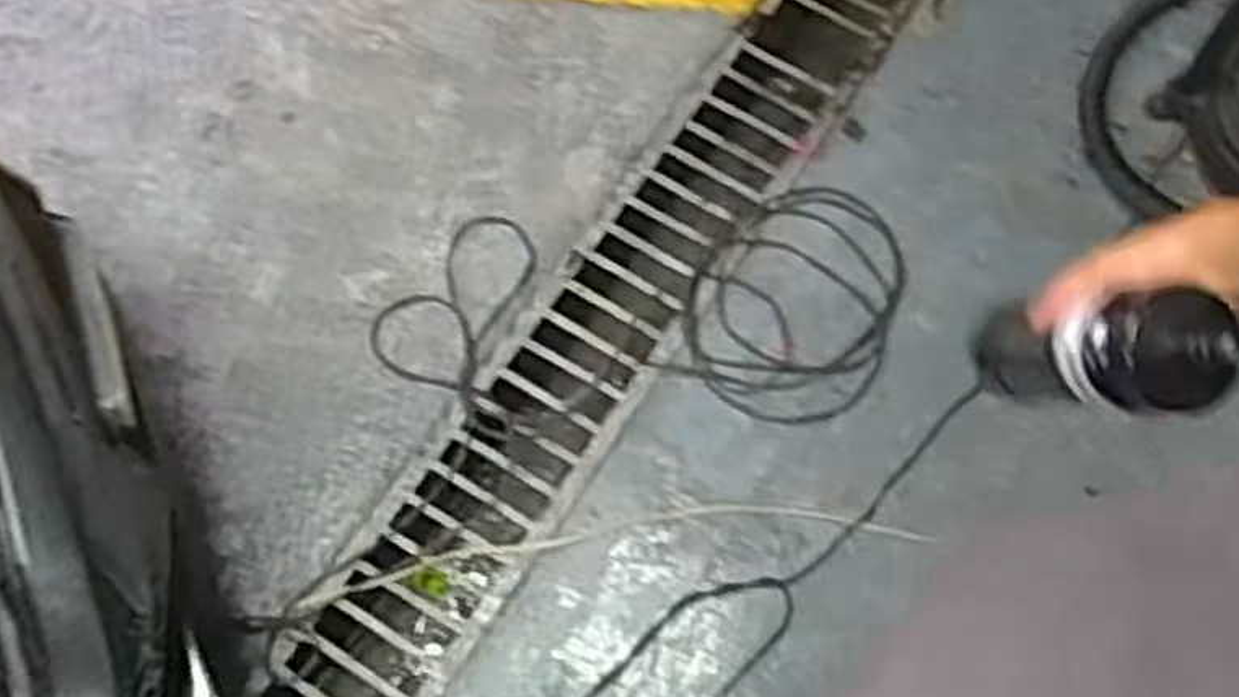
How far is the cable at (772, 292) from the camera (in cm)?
173.9
